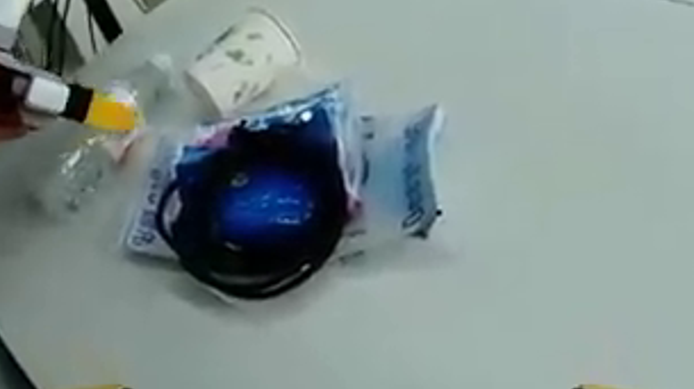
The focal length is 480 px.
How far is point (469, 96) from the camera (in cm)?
33.7
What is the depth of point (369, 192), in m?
0.284
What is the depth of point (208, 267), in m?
0.262
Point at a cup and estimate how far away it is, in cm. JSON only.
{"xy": [242, 62], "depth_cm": 35.8}
